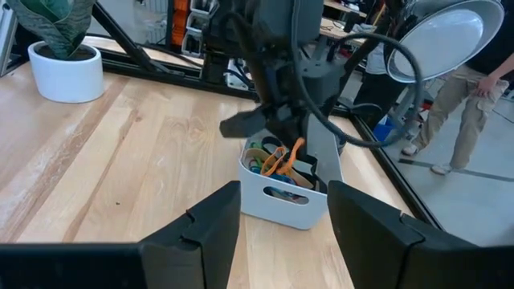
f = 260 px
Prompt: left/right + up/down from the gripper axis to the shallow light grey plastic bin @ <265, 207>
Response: left by 0.2 cm, down by 13.7 cm

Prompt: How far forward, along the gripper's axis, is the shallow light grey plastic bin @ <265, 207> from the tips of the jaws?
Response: about 19.1 cm

